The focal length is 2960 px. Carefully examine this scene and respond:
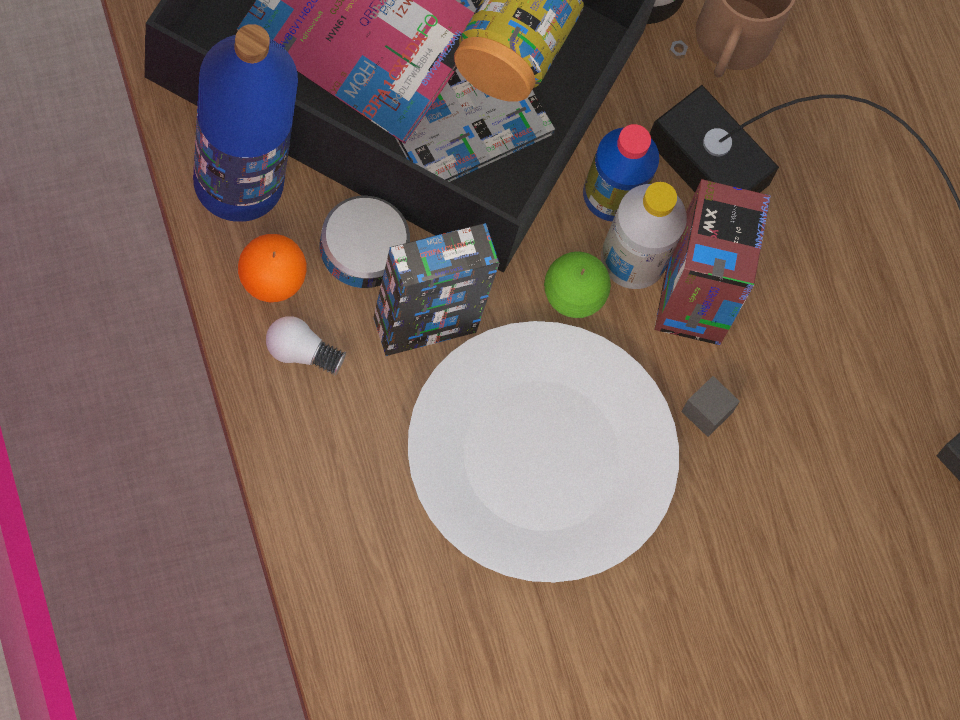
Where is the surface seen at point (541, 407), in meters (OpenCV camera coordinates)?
(0.059, 0.045, 2.813)

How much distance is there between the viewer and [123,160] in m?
3.504

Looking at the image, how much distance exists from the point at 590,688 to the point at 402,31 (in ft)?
2.160

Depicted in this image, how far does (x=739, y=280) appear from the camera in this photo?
2.705 m

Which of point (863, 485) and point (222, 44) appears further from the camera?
point (863, 485)

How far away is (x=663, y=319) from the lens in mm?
2827

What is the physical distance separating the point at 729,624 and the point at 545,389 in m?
0.283

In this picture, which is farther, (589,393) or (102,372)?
(102,372)

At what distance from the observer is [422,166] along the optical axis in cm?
286.9

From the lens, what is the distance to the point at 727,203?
107.47 inches

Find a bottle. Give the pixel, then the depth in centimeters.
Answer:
(643, 235), 276.1 centimeters

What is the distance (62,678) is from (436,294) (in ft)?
1.794

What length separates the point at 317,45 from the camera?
2877 millimetres

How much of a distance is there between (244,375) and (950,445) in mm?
673

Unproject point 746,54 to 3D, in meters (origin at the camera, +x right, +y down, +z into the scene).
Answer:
(0.264, -0.303, 2.928)

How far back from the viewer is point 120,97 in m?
3.531

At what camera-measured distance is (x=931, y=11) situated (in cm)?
300.9

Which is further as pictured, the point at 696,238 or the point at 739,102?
the point at 739,102
